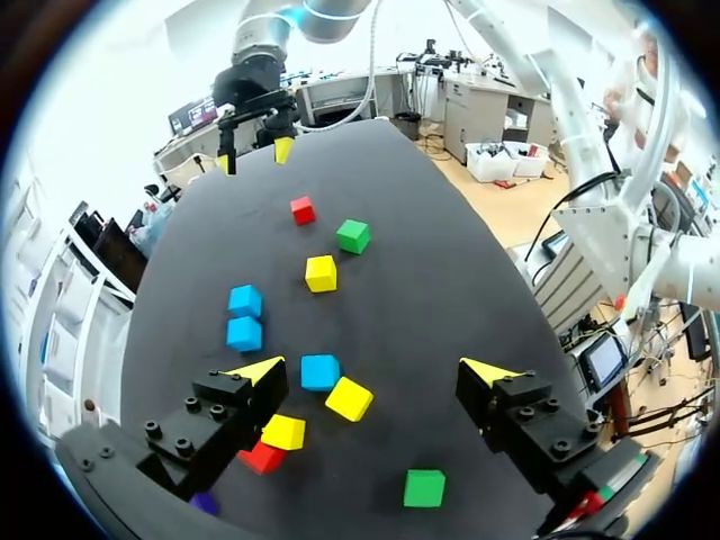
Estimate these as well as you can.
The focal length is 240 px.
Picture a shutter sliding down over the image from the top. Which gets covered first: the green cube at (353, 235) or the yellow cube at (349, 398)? the green cube
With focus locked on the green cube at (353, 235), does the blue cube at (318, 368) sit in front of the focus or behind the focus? in front of the focus
